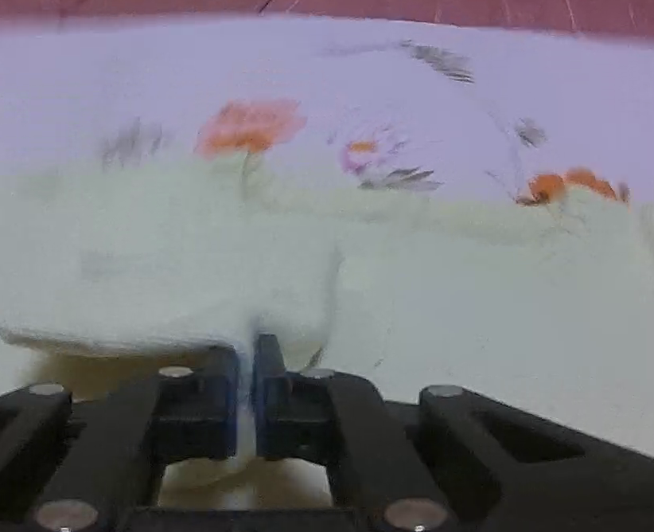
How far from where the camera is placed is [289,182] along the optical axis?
0.876 feet

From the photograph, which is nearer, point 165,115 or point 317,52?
point 165,115

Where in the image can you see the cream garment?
[179, 303]

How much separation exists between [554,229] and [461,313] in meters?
0.065

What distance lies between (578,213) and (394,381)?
0.397ft

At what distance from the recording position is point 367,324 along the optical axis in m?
0.206

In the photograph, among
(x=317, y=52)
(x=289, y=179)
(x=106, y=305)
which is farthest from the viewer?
(x=317, y=52)

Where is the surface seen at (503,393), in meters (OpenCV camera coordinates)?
(0.057, 0.041, 0.182)

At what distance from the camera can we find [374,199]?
259mm

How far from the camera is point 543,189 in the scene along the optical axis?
264mm

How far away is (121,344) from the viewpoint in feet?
0.494

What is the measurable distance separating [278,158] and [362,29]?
166 millimetres

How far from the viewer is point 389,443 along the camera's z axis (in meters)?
0.080

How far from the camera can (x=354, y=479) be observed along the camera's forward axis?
7.1 cm

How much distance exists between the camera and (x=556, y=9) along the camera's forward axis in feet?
3.639

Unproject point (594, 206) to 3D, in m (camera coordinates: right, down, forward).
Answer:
(0.121, -0.024, 0.248)

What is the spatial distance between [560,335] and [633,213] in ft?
0.282

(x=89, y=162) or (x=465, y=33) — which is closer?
(x=89, y=162)
